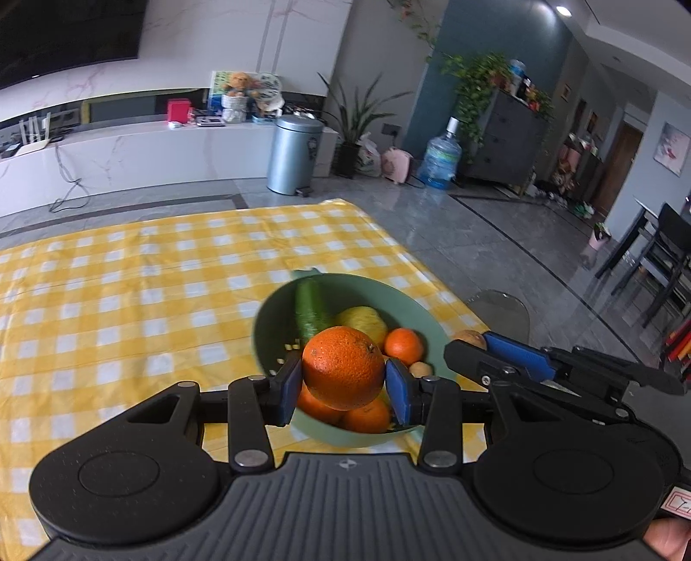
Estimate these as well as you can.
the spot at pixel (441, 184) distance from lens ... 2.45 m
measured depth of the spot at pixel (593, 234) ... 2.66 m
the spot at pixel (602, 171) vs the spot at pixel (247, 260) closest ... the spot at pixel (247, 260)
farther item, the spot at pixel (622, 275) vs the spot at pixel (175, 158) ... the spot at pixel (622, 275)
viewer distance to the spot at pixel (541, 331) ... 1.26 m
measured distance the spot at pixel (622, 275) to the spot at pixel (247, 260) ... 3.45 m
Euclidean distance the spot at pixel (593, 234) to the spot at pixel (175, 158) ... 3.74 m
